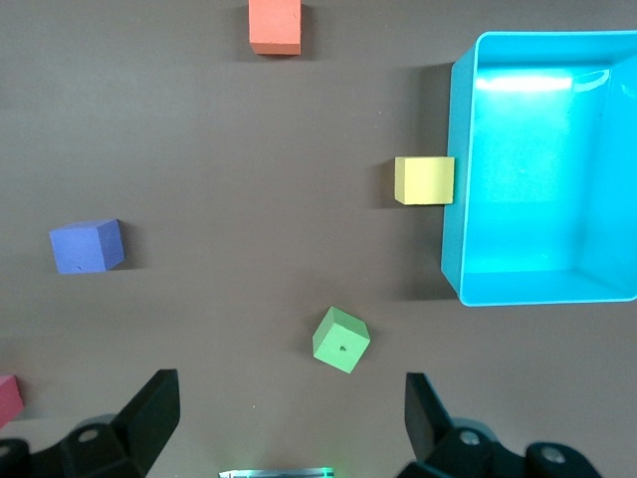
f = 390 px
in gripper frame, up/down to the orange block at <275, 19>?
up 28 centimetres
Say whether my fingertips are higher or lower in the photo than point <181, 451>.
higher
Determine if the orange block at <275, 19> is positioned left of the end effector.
yes
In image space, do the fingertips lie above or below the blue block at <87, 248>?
below
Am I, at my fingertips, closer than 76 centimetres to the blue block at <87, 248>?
yes
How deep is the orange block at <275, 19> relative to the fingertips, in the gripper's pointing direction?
31 centimetres
